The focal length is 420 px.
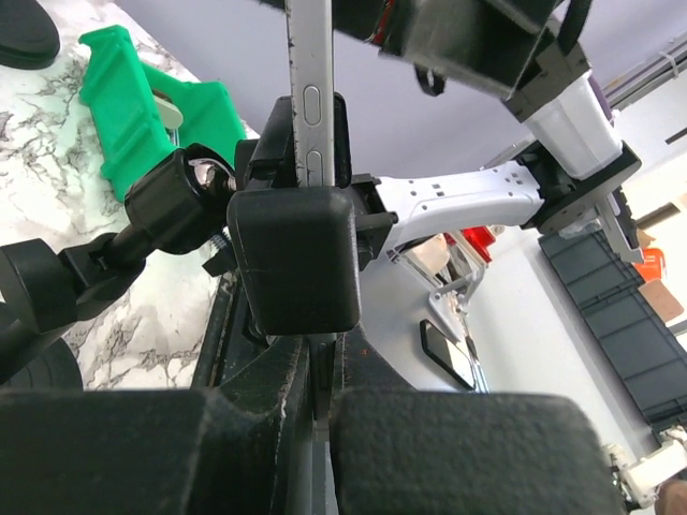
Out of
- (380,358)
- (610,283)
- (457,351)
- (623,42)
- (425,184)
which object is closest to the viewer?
(380,358)

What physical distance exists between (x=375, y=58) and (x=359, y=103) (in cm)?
7.0

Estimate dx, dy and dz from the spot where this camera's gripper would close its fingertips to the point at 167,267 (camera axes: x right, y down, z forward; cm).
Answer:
(-14.8, -1.5, 21.4)

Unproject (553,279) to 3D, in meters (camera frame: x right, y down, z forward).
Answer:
(1.219, 0.099, 2.474)

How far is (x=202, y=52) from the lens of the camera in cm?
59.3

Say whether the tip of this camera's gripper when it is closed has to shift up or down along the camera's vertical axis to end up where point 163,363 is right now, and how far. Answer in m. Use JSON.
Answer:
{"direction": "down", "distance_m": 0.056}

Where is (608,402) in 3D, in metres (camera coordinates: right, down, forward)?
(1.273, 0.684, 2.030)

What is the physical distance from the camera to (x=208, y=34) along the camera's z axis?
22.86 inches

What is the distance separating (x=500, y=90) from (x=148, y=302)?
11.43 inches

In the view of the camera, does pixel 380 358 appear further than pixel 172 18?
No

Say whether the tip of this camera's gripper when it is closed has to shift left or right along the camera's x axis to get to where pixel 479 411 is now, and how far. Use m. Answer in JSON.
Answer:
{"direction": "right", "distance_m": 0.017}

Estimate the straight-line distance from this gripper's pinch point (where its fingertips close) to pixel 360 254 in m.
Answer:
0.241

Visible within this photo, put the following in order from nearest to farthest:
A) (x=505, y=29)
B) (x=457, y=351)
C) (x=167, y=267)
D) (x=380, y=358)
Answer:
(x=380, y=358), (x=505, y=29), (x=167, y=267), (x=457, y=351)

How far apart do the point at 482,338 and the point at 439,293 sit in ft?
6.084

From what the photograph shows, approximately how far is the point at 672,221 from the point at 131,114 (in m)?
2.687

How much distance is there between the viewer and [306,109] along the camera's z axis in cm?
8.4

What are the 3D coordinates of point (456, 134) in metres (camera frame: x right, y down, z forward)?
(0.185, -0.216, 0.707)

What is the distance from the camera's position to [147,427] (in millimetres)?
32

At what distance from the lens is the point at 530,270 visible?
2.574 meters

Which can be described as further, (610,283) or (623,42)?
(610,283)

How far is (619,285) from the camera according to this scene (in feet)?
7.510

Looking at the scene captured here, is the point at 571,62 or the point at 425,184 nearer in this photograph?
the point at 571,62

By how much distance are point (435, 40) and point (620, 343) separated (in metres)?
2.512

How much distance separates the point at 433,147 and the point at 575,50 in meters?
0.449

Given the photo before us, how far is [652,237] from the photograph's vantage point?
2270 mm

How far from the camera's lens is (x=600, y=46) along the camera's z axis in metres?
0.603

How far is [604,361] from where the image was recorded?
2.126 m
